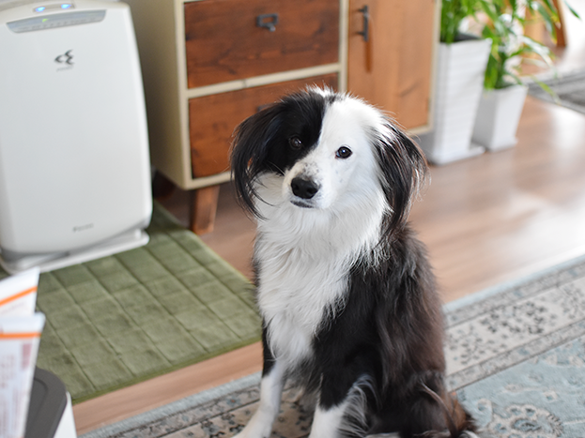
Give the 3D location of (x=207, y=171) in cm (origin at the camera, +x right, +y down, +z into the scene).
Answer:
(-28, -16, 213)

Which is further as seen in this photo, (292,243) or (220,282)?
(220,282)

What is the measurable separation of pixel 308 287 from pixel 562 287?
1079 mm

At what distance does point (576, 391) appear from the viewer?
1.52m

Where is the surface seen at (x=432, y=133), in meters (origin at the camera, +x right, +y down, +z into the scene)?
(0.60, -0.37, 2.76)

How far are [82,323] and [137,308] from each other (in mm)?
156

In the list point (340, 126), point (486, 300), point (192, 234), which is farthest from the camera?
point (192, 234)

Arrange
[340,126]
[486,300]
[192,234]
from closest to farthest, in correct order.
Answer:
1. [340,126]
2. [486,300]
3. [192,234]

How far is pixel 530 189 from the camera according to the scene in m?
2.57

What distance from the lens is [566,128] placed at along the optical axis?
3.11 metres

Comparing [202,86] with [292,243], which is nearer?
[292,243]

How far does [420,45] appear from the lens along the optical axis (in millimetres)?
2482

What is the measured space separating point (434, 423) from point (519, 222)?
50.3 inches

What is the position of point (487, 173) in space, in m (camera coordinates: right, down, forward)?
(0.83, -0.19, 2.70)

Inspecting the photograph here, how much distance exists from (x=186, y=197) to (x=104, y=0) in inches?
33.3

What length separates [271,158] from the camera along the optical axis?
118 centimetres

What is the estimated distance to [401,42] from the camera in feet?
7.96

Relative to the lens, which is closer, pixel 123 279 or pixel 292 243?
pixel 292 243

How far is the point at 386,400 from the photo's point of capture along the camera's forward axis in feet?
4.13

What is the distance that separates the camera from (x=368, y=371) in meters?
1.21

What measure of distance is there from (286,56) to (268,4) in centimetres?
19

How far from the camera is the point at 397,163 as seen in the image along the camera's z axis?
1120 millimetres

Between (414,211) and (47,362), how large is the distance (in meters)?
1.38
